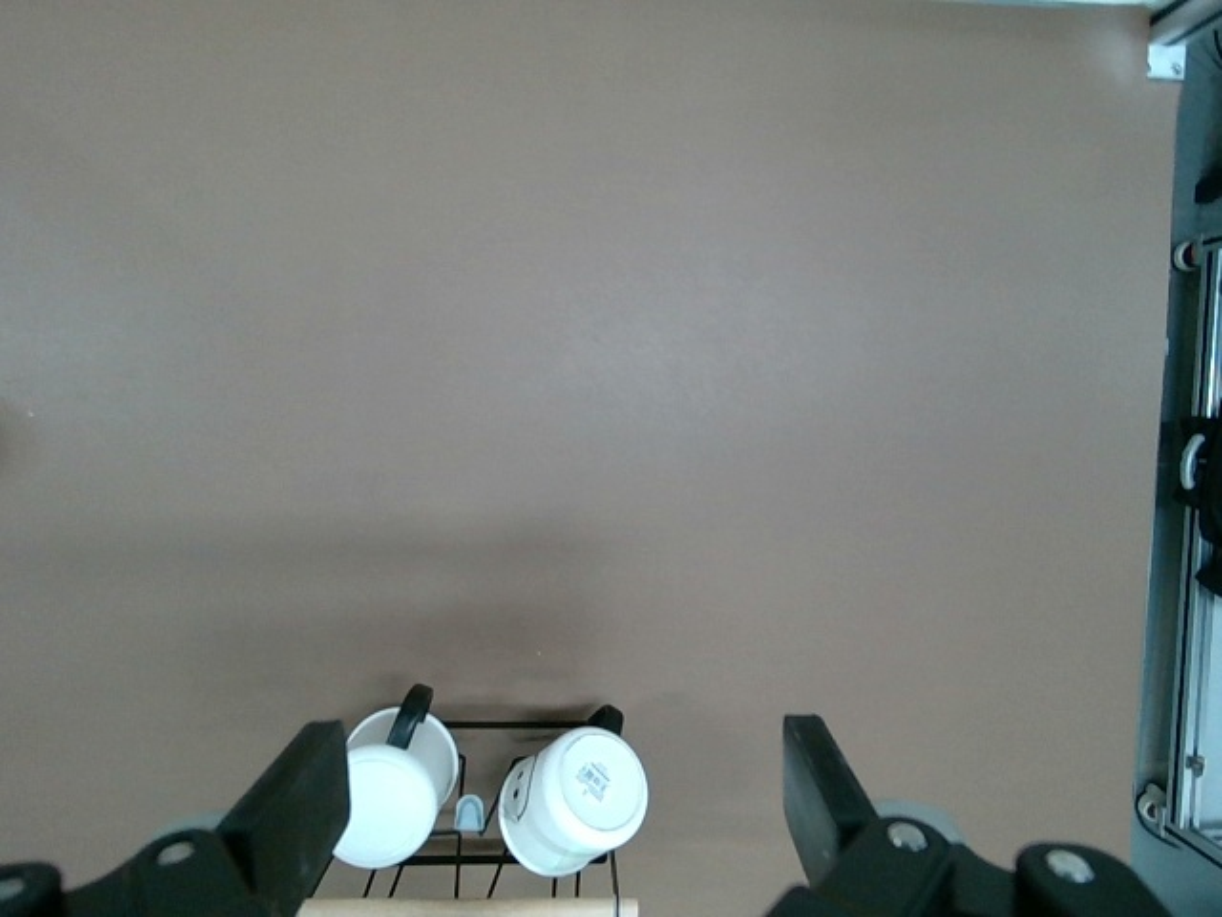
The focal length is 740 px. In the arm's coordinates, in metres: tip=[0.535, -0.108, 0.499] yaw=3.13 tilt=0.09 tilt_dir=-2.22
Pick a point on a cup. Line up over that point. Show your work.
Cup: at (401, 749)
Where the gripper would land: (569, 502)
Error right in the picture ≈ -0.124 m
Error up in the picture ≈ -0.164 m
Picture right, in the arm's axes = (cos(yaw), sin(yaw)) = (cos(3.13), sin(3.13)) = (-1.000, 0.012)
Picture up, in the arm's axes = (-sin(yaw), cos(yaw)) = (-0.012, -1.000)
Move = error right × picture right + error up × picture up = -0.124 × (-1.000, 0.012) + (-0.164) × (-0.012, -1.000) = (0.126, 0.163) m
New position = tip + move = (0.535, -0.108) + (0.126, 0.163) = (0.661, 0.055) m
Length of the move = √(0.126² + 0.163²) = 0.206 m
Lined up before the move (within 0.02 m)? 0.206 ≥ 0.02, so no
